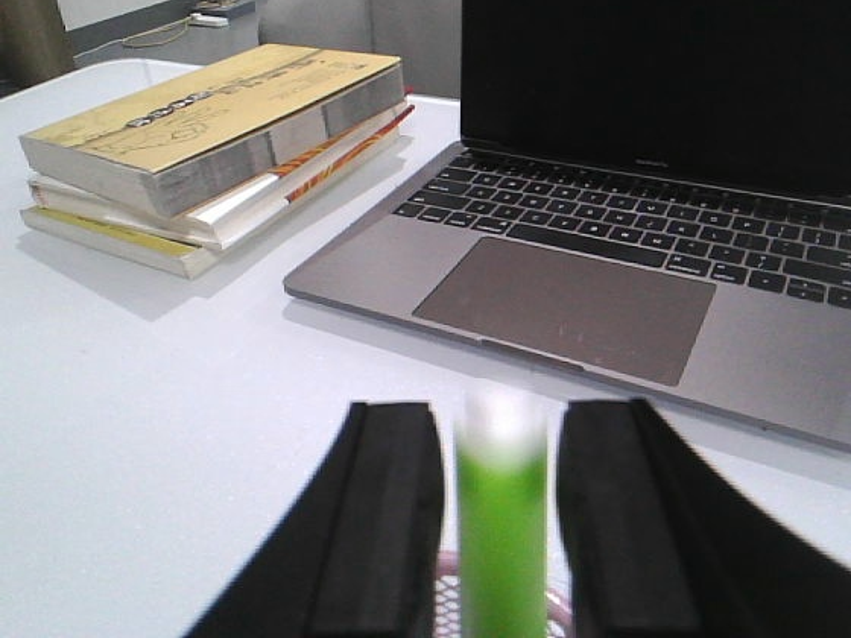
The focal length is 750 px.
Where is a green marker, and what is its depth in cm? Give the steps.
Position in the image: (502, 436)
Edges: (459, 511), (544, 511)
Apparent span = 544 − 459 = 85 px
Real span ≈ 1.3 cm
Depth = focal length × real span / apparent span = 750 × 1.3 / 85 = 11.5 cm
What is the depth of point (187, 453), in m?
0.323
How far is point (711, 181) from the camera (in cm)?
48.8
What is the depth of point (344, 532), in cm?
8.3
